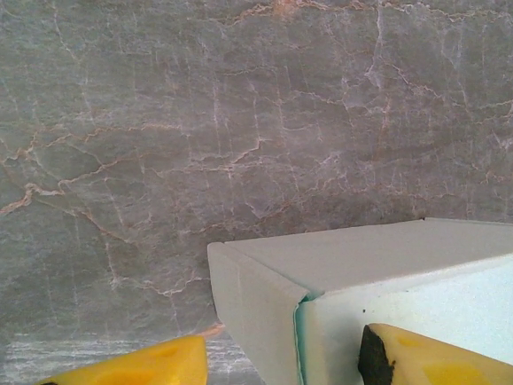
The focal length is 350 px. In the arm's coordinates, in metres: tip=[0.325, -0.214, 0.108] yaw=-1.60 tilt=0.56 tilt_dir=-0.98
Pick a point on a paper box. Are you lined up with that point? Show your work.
Paper box: at (479, 287)
Where the gripper would land: (274, 333)
Offset right in the picture ≈ 0.067 m
Offset up in the picture ≈ 0.006 m
Picture right, in the arm's axes = (cos(yaw), sin(yaw)) = (cos(-1.60), sin(-1.60)) = (-0.029, -1.000)
Picture up, in the arm's axes = (-sin(yaw), cos(yaw)) = (1.000, -0.029)
Move = offset right × picture right + offset up × picture up = 0.067 × (-0.029, -1.000) + 0.006 × (1.000, -0.029) = (0.004, -0.067) m
Target = tip + move = (0.325, -0.214) + (0.004, -0.067) = (0.329, -0.281) m
Length of the move = √(0.004² + (-0.067)²) = 0.067 m
Lined up (within 0.02 m)? 0.067 ≥ 0.02, so no
